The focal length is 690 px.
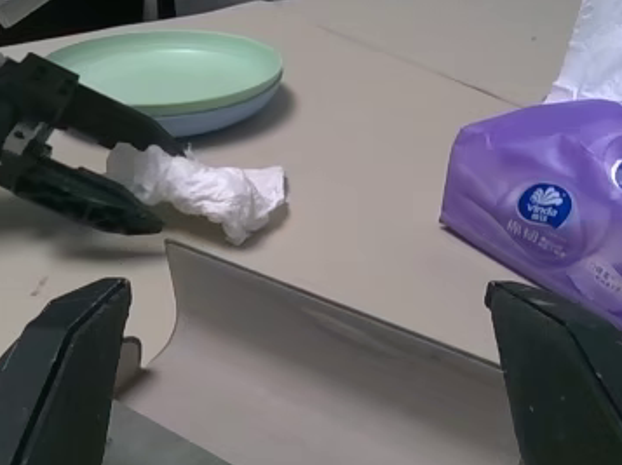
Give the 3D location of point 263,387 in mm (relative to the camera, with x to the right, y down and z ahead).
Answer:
(-19, 63, 277)

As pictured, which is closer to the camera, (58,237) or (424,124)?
(58,237)

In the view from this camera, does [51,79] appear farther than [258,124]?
No

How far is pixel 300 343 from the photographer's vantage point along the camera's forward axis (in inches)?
10.75

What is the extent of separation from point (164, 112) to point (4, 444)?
0.387 meters

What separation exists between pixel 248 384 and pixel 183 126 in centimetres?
23.2

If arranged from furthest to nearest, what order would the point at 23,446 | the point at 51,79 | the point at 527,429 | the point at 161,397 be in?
the point at 51,79, the point at 161,397, the point at 527,429, the point at 23,446

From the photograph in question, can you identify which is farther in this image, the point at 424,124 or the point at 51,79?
the point at 424,124

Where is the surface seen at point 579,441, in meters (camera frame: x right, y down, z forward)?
(0.035, 0.027, 0.093)

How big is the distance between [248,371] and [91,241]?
5.30 inches

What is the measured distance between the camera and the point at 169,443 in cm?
22.0

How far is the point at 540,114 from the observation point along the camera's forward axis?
1.169 ft

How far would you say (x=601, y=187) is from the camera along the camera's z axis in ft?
1.038

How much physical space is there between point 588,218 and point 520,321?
0.224 meters

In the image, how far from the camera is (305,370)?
0.913 feet

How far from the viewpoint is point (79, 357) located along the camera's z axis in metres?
0.096

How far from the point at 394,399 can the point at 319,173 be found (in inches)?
8.33

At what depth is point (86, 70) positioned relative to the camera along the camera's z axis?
546 mm

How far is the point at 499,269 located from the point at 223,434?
17.7 centimetres

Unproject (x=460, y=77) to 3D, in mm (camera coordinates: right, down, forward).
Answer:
(127, -134, 612)

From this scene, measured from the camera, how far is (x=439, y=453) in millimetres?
256

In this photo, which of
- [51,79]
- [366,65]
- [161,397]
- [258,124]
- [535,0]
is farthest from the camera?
[535,0]

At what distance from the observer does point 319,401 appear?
0.274 metres
